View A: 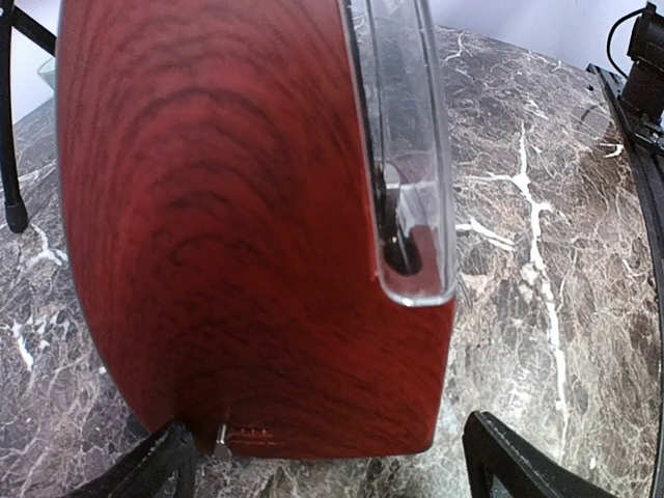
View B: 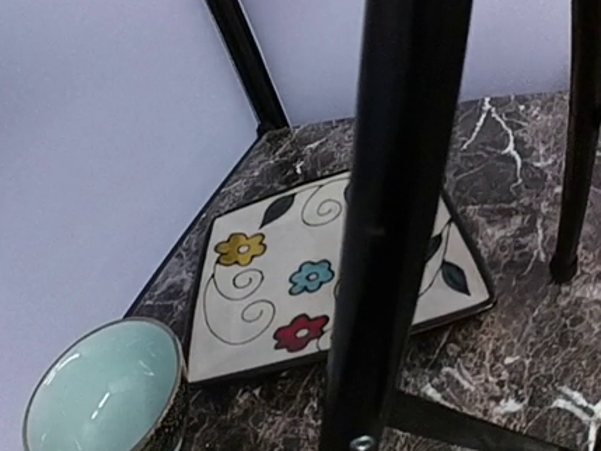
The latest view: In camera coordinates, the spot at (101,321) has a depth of 42.2 centimetres.
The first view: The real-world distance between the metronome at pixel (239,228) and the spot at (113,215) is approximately 2.8 centimetres.
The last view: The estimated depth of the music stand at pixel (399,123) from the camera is 5.6 centimetres.
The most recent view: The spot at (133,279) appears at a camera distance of 46.3 centimetres.
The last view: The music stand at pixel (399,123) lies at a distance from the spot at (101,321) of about 42.9 centimetres.
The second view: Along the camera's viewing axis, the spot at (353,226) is 6.5 centimetres out.
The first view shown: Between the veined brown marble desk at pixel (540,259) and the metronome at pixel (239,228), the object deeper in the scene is the veined brown marble desk.
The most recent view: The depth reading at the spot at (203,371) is 30.3 centimetres.
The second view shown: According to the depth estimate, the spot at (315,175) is 50.1 centimetres from the camera.
